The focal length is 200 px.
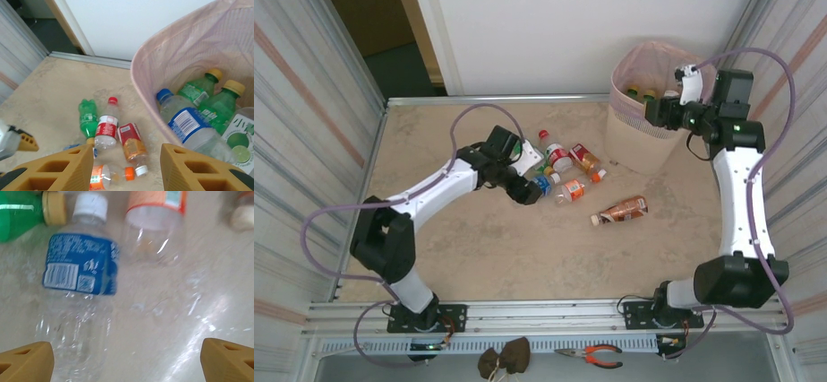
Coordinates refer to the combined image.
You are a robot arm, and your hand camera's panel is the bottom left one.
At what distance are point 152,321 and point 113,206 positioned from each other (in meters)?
0.135

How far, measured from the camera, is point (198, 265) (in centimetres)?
23.1

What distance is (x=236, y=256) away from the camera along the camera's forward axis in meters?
0.239

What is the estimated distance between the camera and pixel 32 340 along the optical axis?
0.202m

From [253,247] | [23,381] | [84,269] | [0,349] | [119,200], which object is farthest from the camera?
[253,247]

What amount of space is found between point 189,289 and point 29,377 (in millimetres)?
190

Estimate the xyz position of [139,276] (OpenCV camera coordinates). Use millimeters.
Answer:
(14, -11, 221)

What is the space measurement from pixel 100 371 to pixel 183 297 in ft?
0.390

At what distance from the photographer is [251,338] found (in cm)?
23.6

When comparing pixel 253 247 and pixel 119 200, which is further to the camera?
pixel 253 247

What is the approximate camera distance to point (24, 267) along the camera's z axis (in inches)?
8.06

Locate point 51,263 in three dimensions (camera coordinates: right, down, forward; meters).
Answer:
(-0.059, -0.018, 0.155)

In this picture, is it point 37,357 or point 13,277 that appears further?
point 13,277

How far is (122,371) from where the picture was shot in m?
0.213

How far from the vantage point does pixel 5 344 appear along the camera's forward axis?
0.198 meters

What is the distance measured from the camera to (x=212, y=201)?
239mm

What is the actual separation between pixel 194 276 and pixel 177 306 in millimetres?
39
